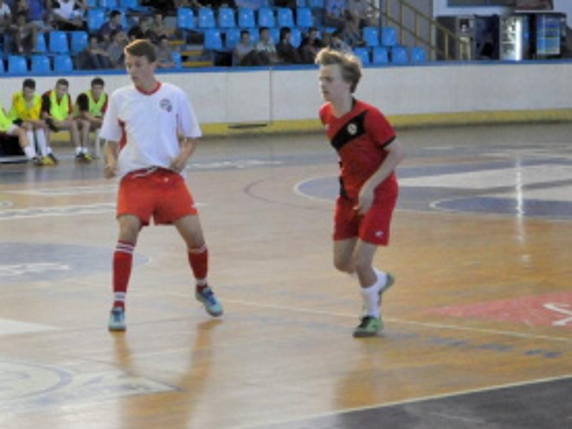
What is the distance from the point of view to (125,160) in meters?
12.1

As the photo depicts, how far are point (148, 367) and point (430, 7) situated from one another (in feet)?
115

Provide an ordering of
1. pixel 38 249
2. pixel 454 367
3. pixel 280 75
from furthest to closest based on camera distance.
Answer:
pixel 280 75
pixel 38 249
pixel 454 367

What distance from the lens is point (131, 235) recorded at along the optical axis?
1193 centimetres

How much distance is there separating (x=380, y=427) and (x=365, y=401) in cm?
70

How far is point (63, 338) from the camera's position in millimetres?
11409

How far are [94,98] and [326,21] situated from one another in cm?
1171

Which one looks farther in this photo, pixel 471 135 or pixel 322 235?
pixel 471 135

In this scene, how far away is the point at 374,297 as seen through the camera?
37.8 ft

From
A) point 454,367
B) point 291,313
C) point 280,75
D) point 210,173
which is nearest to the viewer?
point 454,367

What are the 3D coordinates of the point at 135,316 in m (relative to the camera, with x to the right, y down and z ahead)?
(-1.06, 0.72, 12.39)

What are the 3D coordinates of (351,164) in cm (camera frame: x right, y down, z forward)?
(42, -32, 1142)

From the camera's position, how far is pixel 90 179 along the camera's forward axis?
84.0 ft

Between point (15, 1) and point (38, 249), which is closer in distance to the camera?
point (38, 249)

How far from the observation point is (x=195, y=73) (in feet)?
119

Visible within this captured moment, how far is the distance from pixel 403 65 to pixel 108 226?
22107 mm

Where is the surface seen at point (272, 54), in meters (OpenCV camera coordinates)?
(-0.29, -3.46, 37.94)

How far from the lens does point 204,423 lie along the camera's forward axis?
344 inches

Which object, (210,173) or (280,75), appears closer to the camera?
(210,173)

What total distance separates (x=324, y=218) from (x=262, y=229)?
1159mm

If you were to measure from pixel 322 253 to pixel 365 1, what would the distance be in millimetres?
27225

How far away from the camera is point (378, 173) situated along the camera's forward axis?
11.2m

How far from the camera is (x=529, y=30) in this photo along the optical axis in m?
46.3
